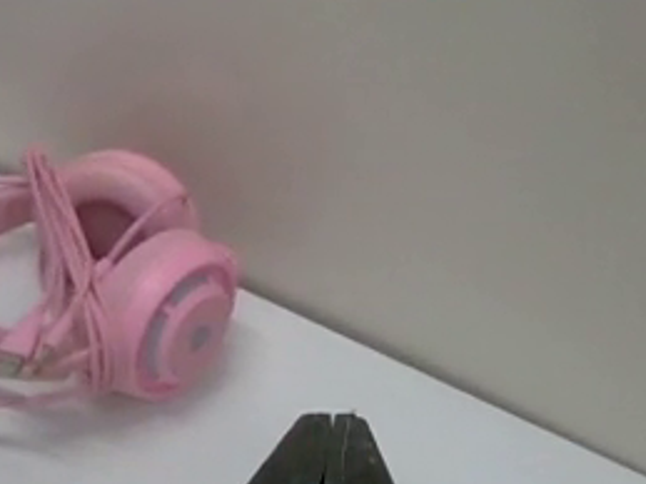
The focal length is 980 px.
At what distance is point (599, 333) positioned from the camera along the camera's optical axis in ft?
2.111

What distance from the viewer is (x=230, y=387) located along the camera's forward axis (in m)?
0.641

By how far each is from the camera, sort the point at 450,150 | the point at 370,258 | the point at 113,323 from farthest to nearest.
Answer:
the point at 370,258, the point at 450,150, the point at 113,323

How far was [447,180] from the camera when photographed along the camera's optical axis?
605mm

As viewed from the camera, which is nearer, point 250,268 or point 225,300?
point 225,300

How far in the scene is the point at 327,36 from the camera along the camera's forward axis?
569 mm

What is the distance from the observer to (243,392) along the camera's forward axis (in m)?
0.640

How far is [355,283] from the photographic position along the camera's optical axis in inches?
26.72

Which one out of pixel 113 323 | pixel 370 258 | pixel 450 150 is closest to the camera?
pixel 113 323

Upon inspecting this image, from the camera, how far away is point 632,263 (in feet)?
1.975

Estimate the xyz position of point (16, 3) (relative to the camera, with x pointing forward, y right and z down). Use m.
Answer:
(0.618, -0.187, -0.145)

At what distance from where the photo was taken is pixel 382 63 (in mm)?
569

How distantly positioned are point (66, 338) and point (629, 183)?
0.330 m

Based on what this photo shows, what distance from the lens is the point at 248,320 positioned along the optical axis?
2.254ft

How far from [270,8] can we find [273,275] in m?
0.201

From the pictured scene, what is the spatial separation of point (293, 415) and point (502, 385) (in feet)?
0.521

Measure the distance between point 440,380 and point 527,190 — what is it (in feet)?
0.589

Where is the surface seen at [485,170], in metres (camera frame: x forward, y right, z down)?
(0.593, 0.098, -0.042)

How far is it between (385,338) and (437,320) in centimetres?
4.4

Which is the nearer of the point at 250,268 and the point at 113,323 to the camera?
the point at 113,323

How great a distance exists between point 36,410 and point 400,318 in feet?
0.827

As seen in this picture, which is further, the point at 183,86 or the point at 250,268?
the point at 250,268

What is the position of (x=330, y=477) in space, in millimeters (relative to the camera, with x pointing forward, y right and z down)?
(113, 1, 27)
